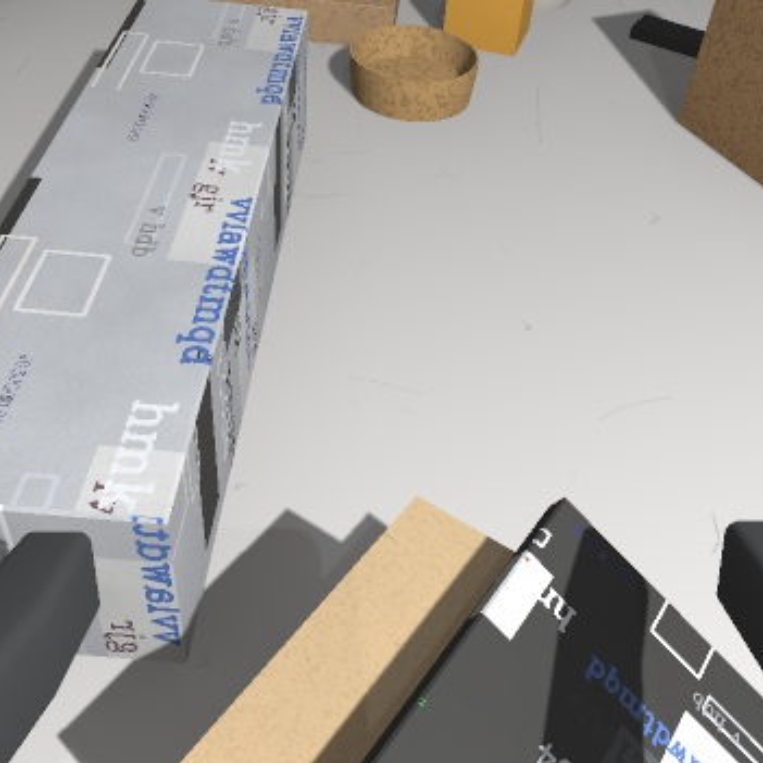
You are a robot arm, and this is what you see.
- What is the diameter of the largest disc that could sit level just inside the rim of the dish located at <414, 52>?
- 2 in
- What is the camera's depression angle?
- 44°
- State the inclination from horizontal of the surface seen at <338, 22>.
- 90°
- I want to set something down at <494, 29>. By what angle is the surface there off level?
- 90°
